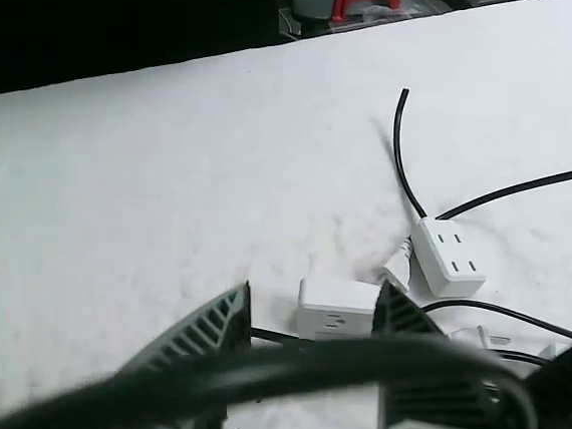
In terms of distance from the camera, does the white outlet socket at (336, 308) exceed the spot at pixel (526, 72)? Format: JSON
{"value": false}
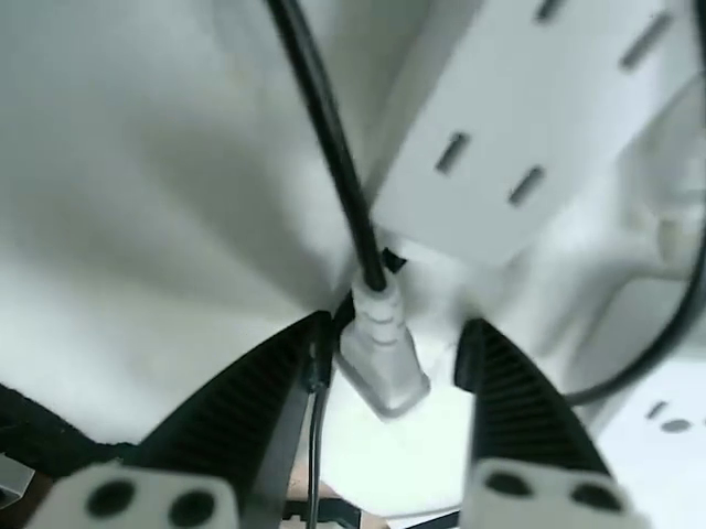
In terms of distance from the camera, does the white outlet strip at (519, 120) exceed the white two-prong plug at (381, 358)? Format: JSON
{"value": false}
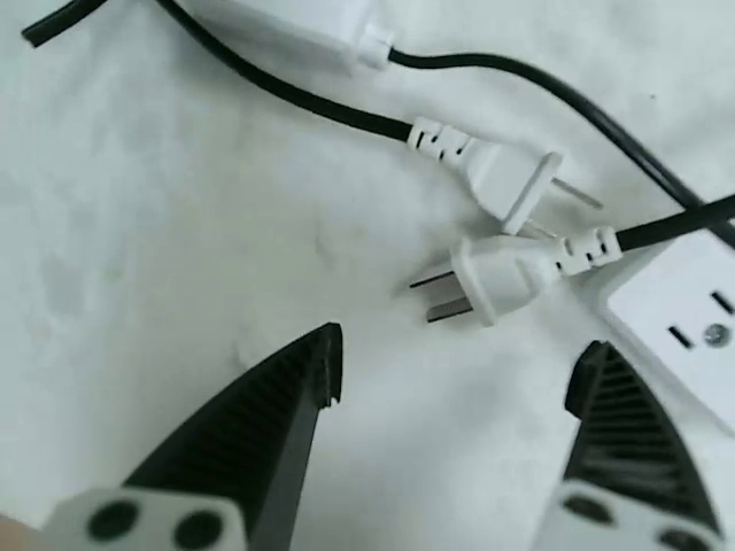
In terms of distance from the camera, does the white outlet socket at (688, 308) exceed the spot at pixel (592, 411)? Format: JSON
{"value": true}
